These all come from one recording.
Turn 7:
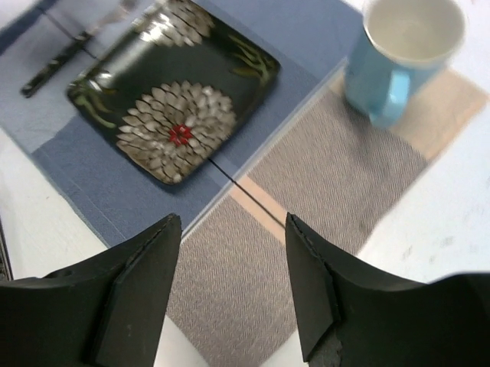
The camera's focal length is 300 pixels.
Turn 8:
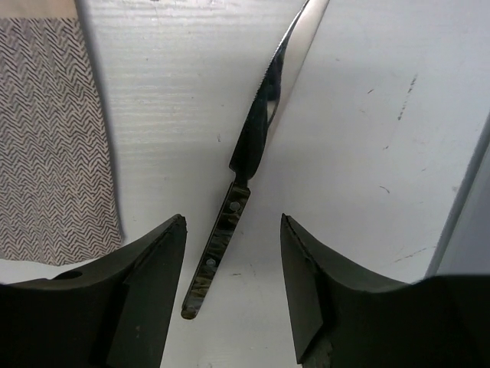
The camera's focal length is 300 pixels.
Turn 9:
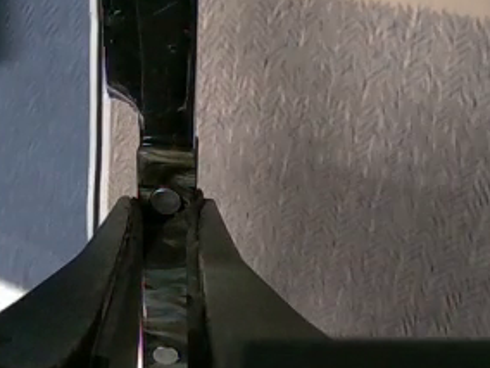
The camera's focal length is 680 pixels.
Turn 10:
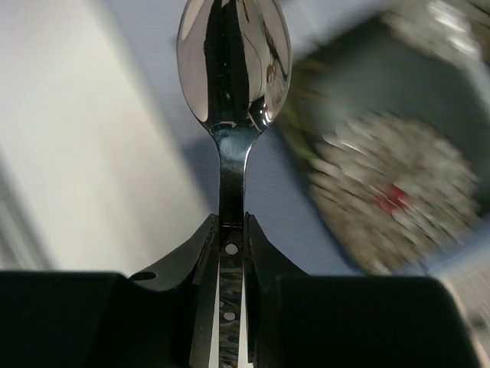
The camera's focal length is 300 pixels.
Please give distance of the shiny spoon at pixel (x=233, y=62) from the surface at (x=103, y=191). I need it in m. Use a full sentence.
The 3D distance between the shiny spoon at pixel (x=233, y=62) and the surface at (x=103, y=191) comes to 0.205 m.
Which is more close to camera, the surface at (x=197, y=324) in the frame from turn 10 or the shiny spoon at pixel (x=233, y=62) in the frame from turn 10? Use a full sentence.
Of the surface at (x=197, y=324) in the frame from turn 10 and the shiny spoon at pixel (x=233, y=62) in the frame from turn 10, nearest the camera position is the surface at (x=197, y=324) in the frame from turn 10.
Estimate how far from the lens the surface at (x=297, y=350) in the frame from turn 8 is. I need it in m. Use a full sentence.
The distance from the camera to the surface at (x=297, y=350) in the frame from turn 8 is 0.102 m.
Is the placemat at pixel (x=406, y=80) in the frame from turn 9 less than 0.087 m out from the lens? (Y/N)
N
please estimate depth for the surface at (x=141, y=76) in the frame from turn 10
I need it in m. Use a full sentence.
The surface at (x=141, y=76) in the frame from turn 10 appears at a camera distance of 0.258 m.
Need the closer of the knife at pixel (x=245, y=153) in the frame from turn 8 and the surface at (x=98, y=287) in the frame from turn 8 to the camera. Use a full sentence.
Comparing the knife at pixel (x=245, y=153) in the frame from turn 8 and the surface at (x=98, y=287) in the frame from turn 8, the smaller distance from the camera belongs to the surface at (x=98, y=287) in the frame from turn 8.
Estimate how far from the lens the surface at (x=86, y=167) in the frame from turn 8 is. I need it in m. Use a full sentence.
From where the picture was taken, the surface at (x=86, y=167) in the frame from turn 8 is about 0.169 m away.
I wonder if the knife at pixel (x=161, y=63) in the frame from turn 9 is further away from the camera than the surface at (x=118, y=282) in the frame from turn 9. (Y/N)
Y
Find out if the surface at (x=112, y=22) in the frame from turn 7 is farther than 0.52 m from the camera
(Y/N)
N
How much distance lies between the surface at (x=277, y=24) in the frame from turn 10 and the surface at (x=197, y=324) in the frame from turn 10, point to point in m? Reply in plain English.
Straight-line distance, the surface at (x=277, y=24) in the frame from turn 10 to the surface at (x=197, y=324) in the frame from turn 10: 0.103 m.
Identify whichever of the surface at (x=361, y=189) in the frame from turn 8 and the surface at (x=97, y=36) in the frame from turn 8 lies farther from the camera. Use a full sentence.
As for the surface at (x=361, y=189) in the frame from turn 8 and the surface at (x=97, y=36) in the frame from turn 8, the farther away is the surface at (x=361, y=189) in the frame from turn 8.
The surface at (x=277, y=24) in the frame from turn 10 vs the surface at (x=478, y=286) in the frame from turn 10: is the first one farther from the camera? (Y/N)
N
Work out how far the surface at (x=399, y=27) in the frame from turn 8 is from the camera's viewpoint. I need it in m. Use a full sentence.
Measured from the camera, the surface at (x=399, y=27) in the frame from turn 8 is 0.152 m away.
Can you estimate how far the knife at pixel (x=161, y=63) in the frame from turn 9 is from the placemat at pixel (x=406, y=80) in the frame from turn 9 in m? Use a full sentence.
The distance of the placemat at pixel (x=406, y=80) in the frame from turn 9 from the knife at pixel (x=161, y=63) in the frame from turn 9 is about 0.077 m.
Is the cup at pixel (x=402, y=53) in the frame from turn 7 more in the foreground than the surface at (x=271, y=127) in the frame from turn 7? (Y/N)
Y
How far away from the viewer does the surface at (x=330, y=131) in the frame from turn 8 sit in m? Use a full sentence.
The surface at (x=330, y=131) in the frame from turn 8 is at a depth of 0.173 m.
